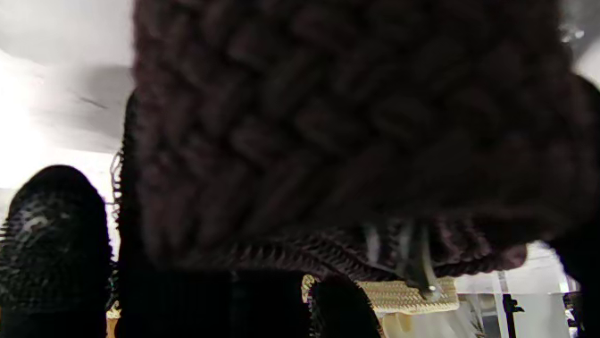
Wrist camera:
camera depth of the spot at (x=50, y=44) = 8.1 centimeters
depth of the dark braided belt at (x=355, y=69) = 5.6 centimeters
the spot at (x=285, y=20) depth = 5.6 centimeters
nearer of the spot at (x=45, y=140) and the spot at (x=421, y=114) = the spot at (x=421, y=114)
